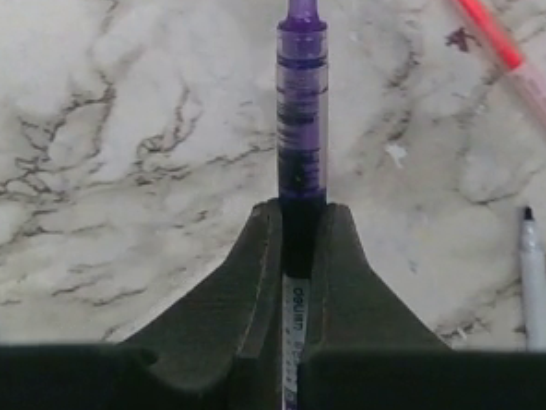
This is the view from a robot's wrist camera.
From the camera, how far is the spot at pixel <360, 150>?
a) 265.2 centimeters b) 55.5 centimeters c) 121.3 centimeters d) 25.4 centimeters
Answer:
d) 25.4 centimeters
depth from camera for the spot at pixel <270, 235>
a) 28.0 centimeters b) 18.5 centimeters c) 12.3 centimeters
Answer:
c) 12.3 centimeters
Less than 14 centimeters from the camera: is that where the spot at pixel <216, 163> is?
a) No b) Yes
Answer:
a) No
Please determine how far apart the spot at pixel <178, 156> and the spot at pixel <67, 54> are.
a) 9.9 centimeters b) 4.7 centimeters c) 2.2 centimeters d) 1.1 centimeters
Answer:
b) 4.7 centimeters
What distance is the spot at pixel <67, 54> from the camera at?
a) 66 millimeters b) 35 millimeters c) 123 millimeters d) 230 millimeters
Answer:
d) 230 millimeters
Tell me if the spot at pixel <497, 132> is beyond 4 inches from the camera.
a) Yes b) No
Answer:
a) Yes
